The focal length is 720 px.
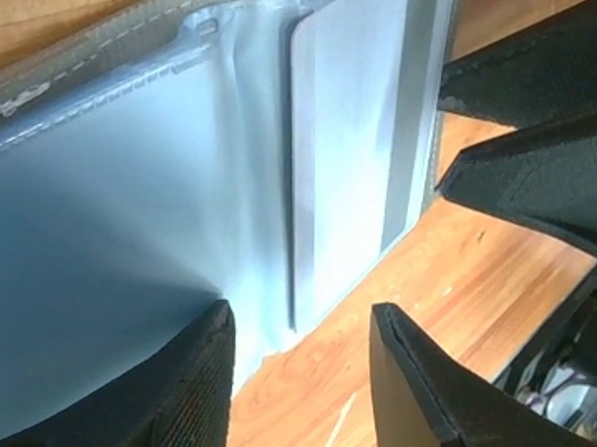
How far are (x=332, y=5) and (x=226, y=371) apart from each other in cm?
7.1

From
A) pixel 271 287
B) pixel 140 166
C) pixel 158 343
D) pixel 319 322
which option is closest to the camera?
pixel 140 166

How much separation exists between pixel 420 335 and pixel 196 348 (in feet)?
0.12

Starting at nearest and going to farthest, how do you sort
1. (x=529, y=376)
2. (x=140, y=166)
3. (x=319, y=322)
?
(x=140, y=166)
(x=319, y=322)
(x=529, y=376)

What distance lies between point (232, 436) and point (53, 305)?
0.10 meters

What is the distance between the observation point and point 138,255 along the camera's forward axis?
0.411ft

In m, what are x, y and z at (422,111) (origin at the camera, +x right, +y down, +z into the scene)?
(0.032, -0.029, 0.183)

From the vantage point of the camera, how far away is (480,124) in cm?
23.1

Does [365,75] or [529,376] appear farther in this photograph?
[529,376]

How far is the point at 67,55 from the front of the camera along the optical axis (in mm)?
100

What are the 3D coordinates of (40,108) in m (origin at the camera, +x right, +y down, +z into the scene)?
(-0.036, -0.016, 0.099)

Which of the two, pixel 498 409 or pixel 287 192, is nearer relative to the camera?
pixel 498 409

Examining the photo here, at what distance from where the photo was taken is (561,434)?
0.08 meters

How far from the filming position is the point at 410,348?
0.11m

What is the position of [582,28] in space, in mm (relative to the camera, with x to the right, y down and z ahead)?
(66, -45, 164)

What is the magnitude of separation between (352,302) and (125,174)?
0.387ft

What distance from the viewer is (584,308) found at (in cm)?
51.3

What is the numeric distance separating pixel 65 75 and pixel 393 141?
96mm

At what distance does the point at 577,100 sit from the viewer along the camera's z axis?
179 mm

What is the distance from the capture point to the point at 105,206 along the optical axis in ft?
0.38

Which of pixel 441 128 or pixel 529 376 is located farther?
pixel 529 376

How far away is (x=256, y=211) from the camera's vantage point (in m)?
0.15

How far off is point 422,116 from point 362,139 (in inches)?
1.03
